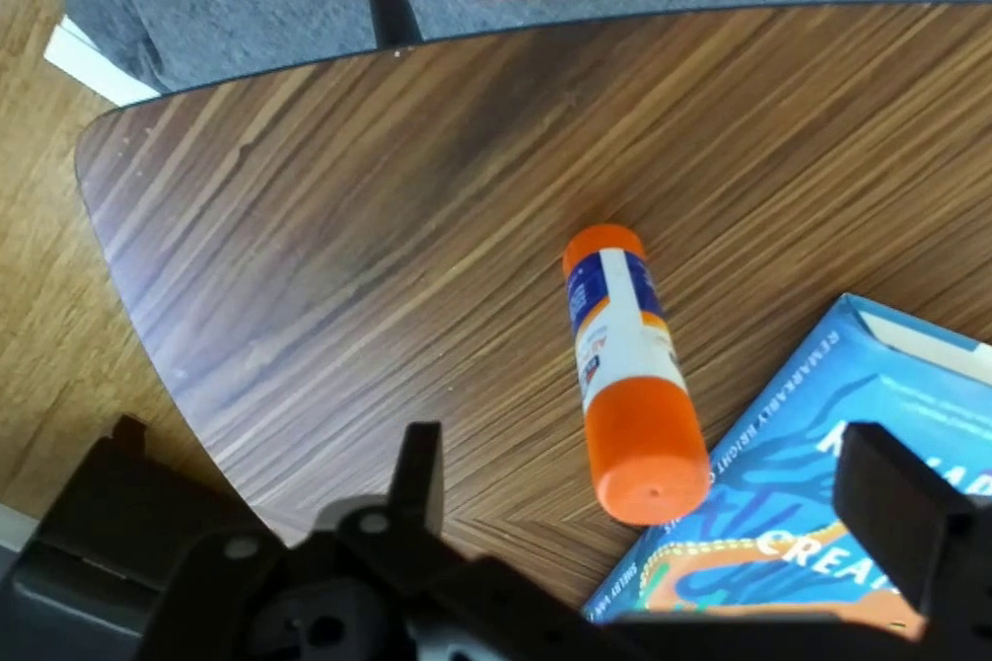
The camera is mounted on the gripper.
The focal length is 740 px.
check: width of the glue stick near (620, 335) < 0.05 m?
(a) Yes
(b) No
(a) Yes
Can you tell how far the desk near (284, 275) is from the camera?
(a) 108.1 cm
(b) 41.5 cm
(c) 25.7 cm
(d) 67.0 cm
(c) 25.7 cm
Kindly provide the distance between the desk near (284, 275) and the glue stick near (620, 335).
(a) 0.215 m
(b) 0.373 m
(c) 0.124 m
(c) 0.124 m
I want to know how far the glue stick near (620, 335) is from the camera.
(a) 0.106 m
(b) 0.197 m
(b) 0.197 m
